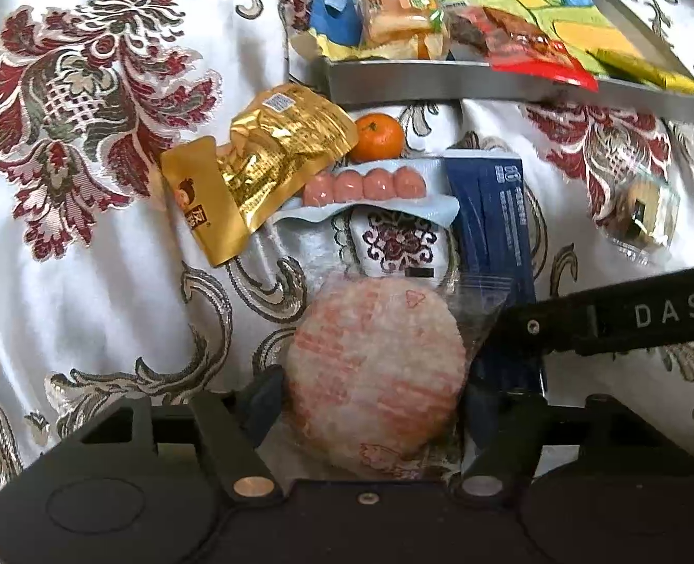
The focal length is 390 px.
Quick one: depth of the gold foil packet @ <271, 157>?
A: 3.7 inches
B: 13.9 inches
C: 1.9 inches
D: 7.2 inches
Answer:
D
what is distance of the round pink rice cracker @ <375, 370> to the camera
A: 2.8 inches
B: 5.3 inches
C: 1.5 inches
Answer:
B
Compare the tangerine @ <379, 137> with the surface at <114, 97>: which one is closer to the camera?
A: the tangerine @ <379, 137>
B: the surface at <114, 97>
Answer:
B
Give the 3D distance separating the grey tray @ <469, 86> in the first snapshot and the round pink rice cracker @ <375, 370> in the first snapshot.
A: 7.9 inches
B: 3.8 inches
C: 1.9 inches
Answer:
A
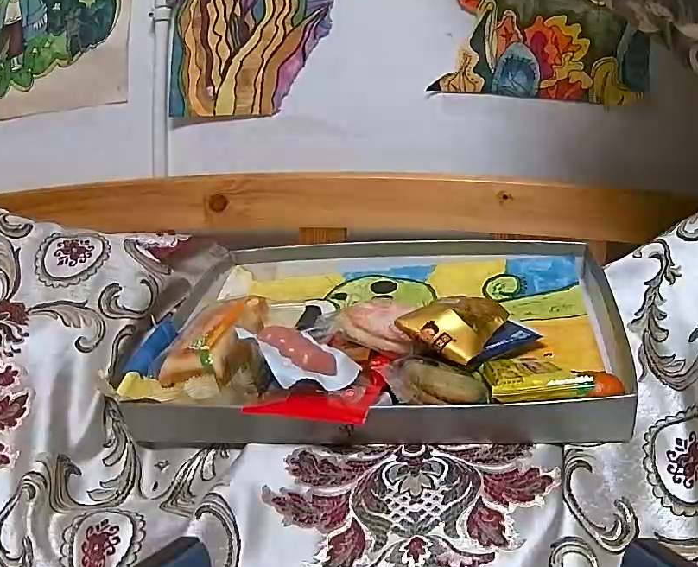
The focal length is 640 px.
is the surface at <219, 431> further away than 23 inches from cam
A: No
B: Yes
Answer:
A
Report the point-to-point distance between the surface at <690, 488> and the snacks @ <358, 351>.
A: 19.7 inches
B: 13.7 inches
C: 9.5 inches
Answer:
C
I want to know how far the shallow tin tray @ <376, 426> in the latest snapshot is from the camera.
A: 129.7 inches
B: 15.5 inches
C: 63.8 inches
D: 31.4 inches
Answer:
B
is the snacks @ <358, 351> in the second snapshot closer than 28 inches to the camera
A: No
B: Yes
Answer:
B
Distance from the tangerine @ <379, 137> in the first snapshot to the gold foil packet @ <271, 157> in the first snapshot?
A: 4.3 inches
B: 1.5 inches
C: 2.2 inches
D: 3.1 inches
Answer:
D
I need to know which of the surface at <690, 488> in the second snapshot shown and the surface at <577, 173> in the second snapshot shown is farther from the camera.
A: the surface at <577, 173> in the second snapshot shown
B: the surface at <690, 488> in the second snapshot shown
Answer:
A
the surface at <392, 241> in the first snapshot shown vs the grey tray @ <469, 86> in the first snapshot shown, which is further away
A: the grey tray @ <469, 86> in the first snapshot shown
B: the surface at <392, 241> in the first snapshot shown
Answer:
A
